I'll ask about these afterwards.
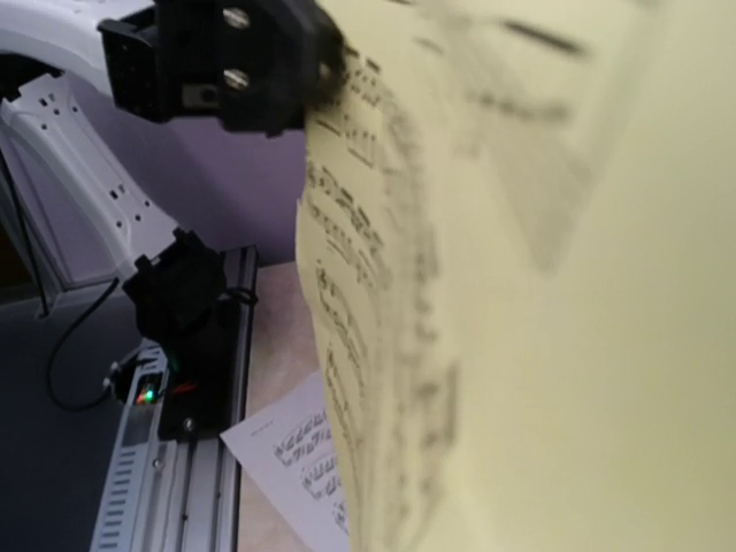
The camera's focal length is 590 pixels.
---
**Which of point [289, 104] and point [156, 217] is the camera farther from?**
point [156, 217]

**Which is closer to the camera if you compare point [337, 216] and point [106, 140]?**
point [337, 216]

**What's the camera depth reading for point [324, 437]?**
51.3cm

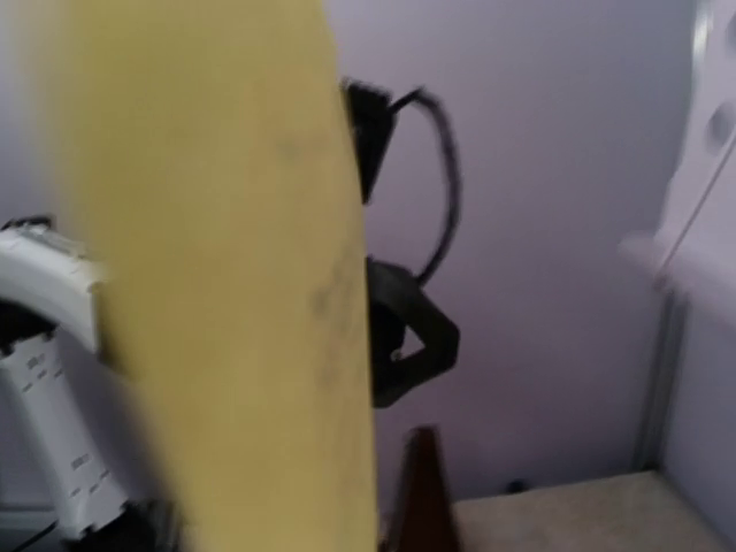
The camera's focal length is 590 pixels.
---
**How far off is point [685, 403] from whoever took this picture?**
81.6cm

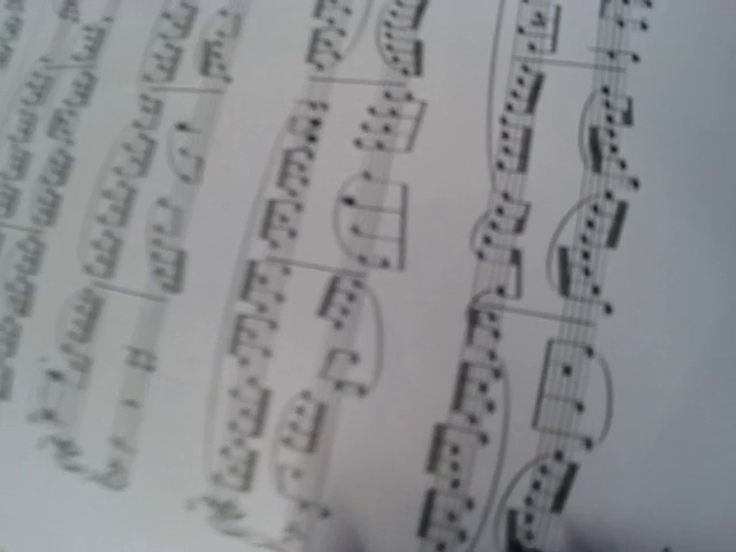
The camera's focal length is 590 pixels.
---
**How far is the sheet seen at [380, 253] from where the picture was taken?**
12.2cm

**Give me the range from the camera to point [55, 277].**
14.6cm

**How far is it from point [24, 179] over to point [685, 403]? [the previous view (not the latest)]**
97.3cm

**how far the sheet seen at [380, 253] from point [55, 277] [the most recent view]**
8.9cm

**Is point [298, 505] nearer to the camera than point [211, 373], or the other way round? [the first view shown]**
point [298, 505]

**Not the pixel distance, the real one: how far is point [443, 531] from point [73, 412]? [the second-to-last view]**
40.4cm

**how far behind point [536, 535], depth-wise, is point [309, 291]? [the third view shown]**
2.2cm

